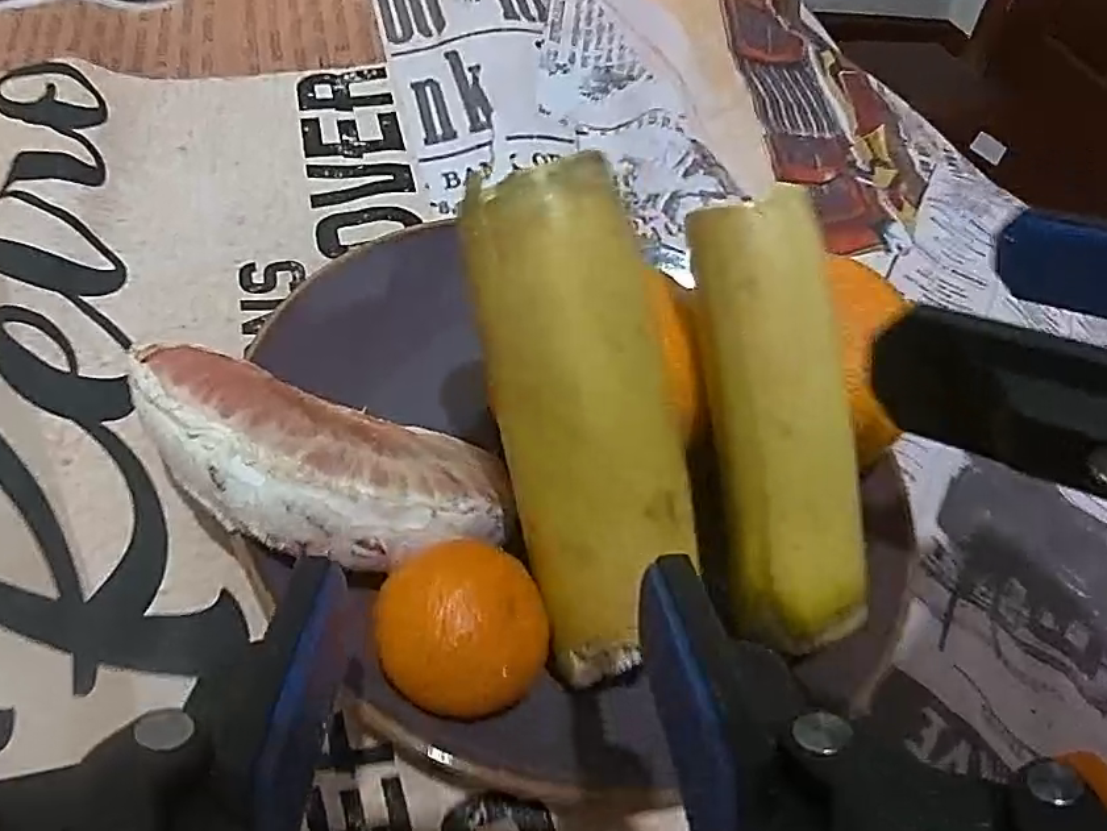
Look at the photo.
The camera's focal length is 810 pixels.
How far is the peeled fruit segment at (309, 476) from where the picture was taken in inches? around 6.6 inches
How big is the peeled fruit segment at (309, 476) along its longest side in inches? around 3.5 inches
